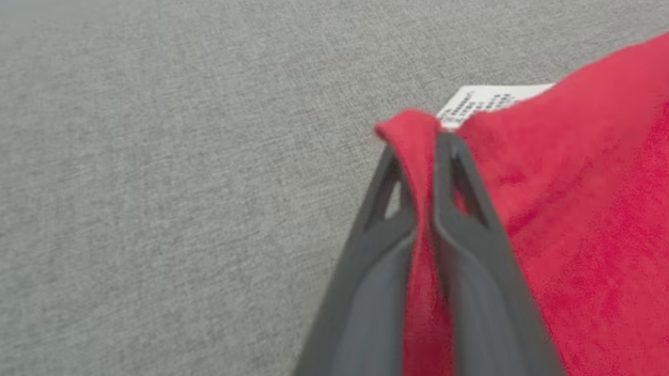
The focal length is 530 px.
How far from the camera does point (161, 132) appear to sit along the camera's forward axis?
0.201m

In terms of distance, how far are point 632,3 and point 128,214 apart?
22.9cm

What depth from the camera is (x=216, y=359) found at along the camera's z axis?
0.497ft

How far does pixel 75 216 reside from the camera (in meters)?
0.184

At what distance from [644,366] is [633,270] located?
2.8cm

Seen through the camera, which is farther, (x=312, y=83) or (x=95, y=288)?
(x=312, y=83)

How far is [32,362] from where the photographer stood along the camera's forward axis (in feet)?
0.517

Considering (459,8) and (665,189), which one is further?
(459,8)

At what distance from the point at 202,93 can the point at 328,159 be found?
0.201 ft

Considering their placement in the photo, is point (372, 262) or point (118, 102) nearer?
point (372, 262)

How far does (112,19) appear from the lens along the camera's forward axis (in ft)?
0.845

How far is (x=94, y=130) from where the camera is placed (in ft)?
0.674

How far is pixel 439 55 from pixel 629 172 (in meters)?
0.090

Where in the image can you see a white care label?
(494, 97)

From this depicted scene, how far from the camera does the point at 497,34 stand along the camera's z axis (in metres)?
0.216

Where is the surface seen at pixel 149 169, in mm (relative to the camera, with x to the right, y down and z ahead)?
(-61, -7, 191)

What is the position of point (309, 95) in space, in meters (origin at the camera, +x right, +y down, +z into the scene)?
(-0.010, -0.035, 0.205)

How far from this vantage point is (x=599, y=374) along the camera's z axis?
0.133 m
